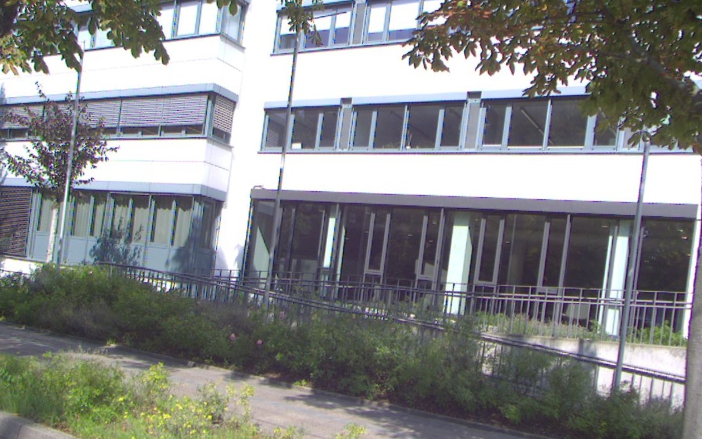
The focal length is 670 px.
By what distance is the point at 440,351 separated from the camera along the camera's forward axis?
9393mm

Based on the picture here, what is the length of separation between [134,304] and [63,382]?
295 inches

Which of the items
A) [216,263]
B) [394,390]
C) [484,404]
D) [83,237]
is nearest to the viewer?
[484,404]

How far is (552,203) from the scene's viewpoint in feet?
54.5

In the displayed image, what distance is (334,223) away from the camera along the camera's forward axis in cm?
2029

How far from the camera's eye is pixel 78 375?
21.5ft

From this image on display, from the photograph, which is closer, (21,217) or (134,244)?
(134,244)

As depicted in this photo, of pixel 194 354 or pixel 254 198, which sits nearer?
pixel 194 354

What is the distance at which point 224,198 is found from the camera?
70.3ft

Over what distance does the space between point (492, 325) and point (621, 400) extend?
22.7ft

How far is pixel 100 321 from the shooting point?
13.0 meters

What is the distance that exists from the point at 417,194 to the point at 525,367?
30.6 feet

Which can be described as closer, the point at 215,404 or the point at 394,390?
the point at 215,404

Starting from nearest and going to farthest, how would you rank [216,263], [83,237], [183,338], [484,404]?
1. [484,404]
2. [183,338]
3. [216,263]
4. [83,237]

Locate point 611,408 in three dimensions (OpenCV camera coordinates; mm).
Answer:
(3431, 2401, 8568)

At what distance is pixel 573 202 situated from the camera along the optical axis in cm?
1638

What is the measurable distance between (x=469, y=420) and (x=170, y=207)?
15.3 meters

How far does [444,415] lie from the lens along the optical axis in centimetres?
897

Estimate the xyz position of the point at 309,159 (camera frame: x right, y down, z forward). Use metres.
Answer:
(-1.28, -1.74, 20.89)

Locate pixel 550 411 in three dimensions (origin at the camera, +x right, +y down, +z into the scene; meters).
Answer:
(2.58, 2.39, 8.41)

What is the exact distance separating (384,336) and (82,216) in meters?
16.8

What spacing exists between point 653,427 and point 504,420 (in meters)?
1.85

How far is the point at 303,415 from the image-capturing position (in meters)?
8.00
